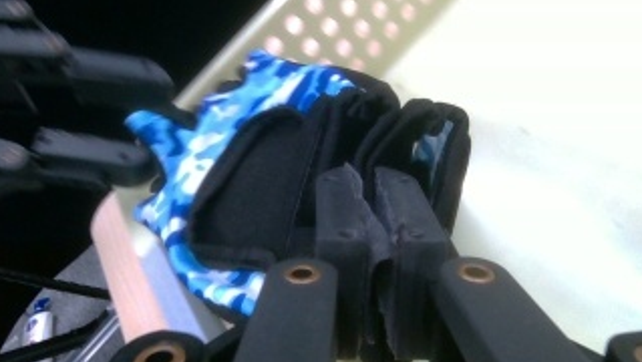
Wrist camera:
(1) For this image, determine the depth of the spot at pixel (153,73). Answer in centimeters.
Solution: I'd say 18.2 cm.
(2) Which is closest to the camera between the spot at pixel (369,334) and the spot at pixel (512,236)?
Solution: The spot at pixel (369,334) is nearer the lens.
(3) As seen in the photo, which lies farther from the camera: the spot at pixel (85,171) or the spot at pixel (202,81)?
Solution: The spot at pixel (202,81).
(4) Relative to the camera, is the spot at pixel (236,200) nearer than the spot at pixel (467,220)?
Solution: yes
